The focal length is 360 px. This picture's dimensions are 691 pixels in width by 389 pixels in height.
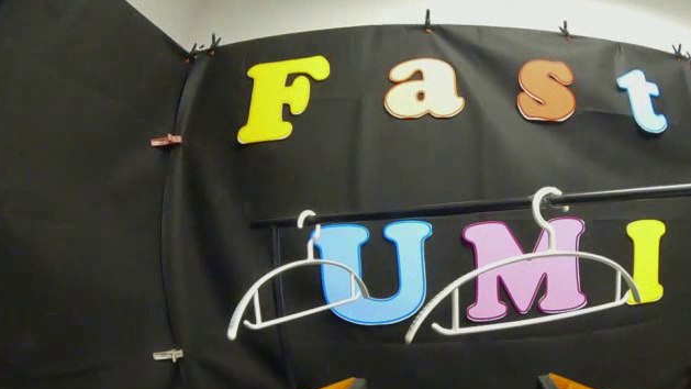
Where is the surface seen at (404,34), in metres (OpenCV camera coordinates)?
(0.162, -0.612, 1.062)

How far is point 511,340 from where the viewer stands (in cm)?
73.9

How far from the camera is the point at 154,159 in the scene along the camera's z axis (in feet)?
3.286

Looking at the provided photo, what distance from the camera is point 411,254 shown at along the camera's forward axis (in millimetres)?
872

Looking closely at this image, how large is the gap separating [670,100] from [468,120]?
76.9 centimetres

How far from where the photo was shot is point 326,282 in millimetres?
905

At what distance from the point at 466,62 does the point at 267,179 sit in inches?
28.74

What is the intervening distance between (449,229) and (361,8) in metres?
0.966

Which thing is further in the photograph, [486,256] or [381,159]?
[381,159]

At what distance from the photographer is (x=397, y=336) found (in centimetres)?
81.0

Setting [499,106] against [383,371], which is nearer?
[383,371]

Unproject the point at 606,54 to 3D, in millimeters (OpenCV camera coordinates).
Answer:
(853, -591, 879)

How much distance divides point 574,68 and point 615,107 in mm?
202

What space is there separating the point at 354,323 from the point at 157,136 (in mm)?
883

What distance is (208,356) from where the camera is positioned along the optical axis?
2.999ft

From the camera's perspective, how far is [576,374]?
67.4 centimetres

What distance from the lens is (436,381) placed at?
760mm

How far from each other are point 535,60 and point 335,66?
64.2 centimetres

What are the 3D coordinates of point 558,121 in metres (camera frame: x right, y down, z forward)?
(0.617, -0.263, 0.885)

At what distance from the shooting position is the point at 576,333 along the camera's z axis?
2.306ft

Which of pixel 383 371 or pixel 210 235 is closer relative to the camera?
pixel 383 371
